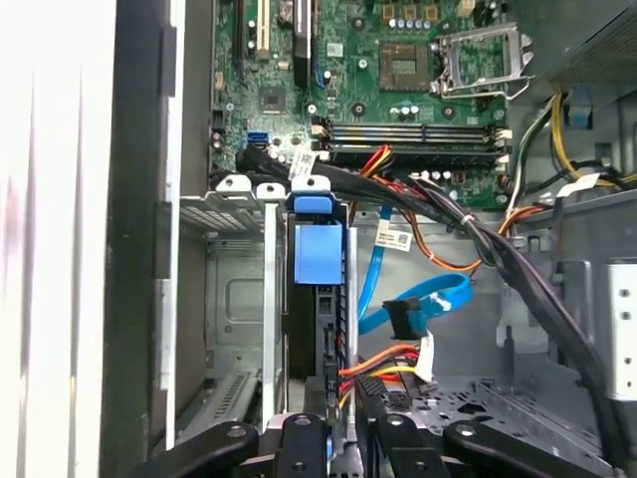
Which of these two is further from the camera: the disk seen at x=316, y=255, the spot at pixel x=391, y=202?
the spot at pixel x=391, y=202
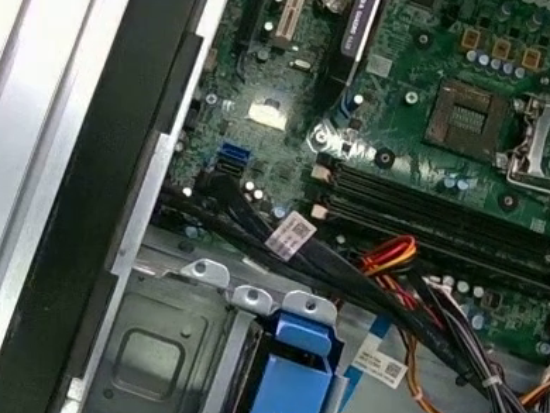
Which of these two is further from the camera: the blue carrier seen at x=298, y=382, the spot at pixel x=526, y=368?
the spot at pixel x=526, y=368
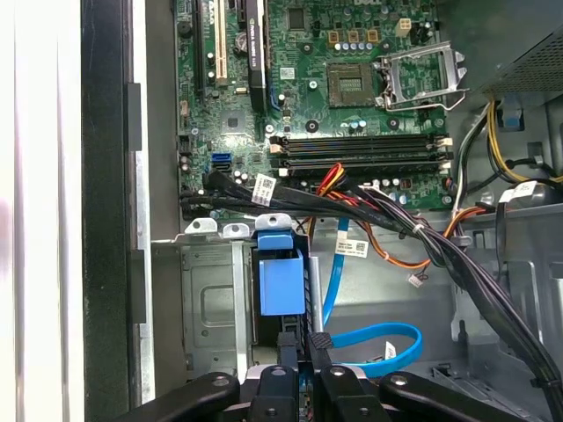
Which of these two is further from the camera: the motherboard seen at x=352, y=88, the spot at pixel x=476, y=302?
the motherboard seen at x=352, y=88
